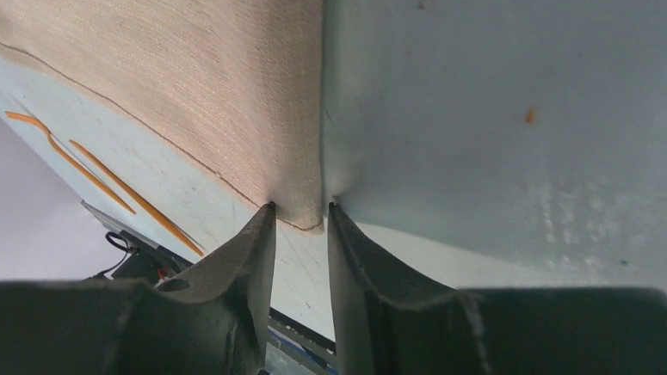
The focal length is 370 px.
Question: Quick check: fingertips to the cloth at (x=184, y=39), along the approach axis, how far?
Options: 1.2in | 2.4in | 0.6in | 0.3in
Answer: 1.2in

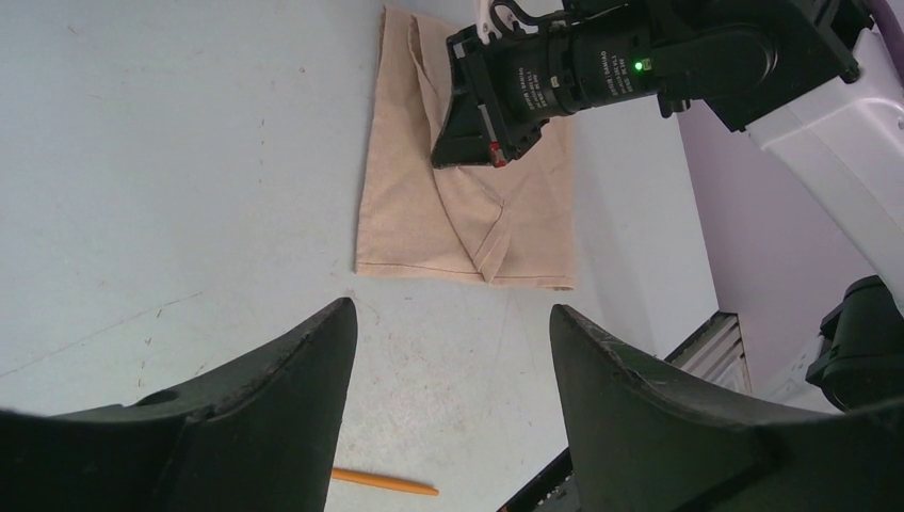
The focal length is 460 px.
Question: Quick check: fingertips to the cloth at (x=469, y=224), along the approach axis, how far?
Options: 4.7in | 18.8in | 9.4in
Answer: 9.4in

